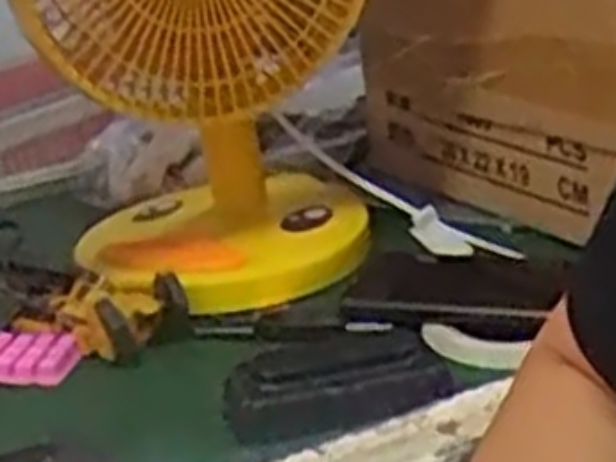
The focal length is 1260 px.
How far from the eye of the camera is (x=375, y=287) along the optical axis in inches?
30.01

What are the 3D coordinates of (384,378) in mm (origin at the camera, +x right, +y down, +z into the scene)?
(37, 72, 619)

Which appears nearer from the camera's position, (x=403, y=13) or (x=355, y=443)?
(x=355, y=443)

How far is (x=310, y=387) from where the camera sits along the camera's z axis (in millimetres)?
617

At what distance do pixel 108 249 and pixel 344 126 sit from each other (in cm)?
22.2

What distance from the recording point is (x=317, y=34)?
2.445 feet

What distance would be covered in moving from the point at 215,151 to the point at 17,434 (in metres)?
0.320

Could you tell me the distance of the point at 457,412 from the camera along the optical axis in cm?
59.1

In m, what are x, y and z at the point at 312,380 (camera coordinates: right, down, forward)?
(0.002, 0.073, 0.621)

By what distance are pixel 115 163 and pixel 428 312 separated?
376 millimetres

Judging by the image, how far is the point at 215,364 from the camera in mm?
691

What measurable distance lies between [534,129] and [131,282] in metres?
0.261

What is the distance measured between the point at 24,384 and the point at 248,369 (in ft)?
0.461

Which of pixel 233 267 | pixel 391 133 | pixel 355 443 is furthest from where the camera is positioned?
pixel 391 133

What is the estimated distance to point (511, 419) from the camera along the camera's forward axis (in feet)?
1.375

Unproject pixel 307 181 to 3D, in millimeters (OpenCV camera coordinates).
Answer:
(-1, -35, 902)

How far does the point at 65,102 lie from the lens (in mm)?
2746

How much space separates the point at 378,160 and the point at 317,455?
1.303 feet

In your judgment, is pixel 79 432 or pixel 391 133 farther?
pixel 391 133

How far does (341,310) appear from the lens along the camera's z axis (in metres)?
0.716

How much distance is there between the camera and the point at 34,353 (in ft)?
2.331

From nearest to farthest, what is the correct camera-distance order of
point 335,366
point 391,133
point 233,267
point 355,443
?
point 355,443 → point 335,366 → point 233,267 → point 391,133

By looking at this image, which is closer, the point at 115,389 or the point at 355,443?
the point at 355,443
